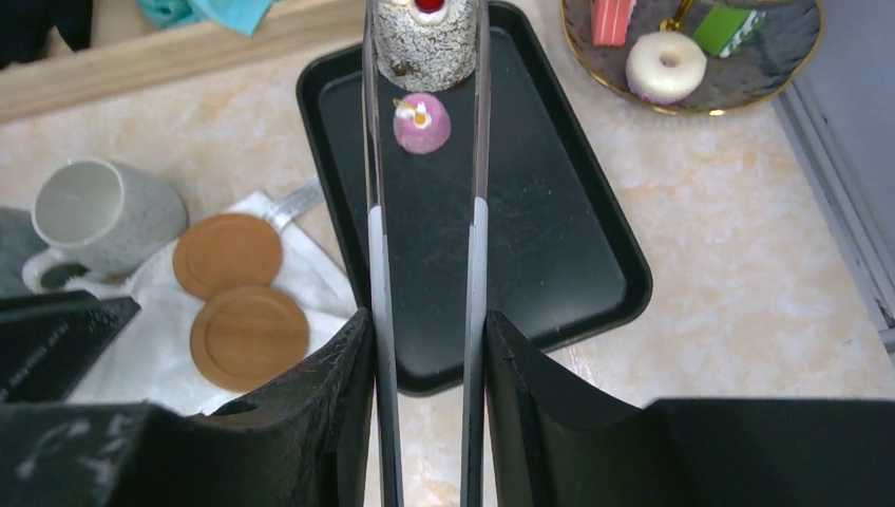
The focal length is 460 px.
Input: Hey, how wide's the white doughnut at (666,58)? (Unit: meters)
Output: 0.068 meters.
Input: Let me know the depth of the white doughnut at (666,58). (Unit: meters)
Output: 0.419 meters.
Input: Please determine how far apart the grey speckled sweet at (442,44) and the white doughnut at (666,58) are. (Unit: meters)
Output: 0.340 meters.
